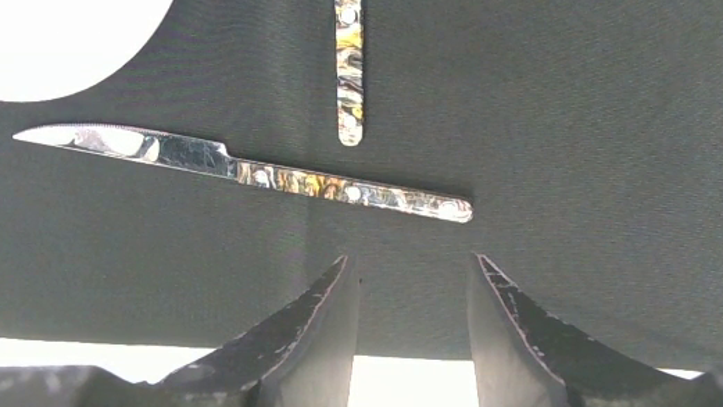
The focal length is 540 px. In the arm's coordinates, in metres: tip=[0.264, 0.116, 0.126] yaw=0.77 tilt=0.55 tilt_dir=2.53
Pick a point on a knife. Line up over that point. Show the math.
Knife: at (161, 149)
Spot straight below the gripper: (442, 163)
Error right in the picture ≈ -0.139 m
Error up in the picture ≈ 0.005 m
Picture right, in the arm's axes = (cos(yaw), sin(yaw)) = (cos(0.77), sin(0.77)) = (0.718, 0.696)
Picture up, in the arm's axes = (-sin(yaw), cos(yaw)) = (-0.696, 0.718)
Move = error right · picture right + error up · picture up = -0.139 · (0.718, 0.696) + 0.005 · (-0.696, 0.718) = (-0.103, -0.093) m
Target = tip + move = (0.264, 0.116) + (-0.103, -0.093) = (0.161, 0.023) m
Length of the move = √((-0.103)² + (-0.093)²) = 0.139 m
Lined up already (within 0.02 m)? 0.139 ≥ 0.02, so no
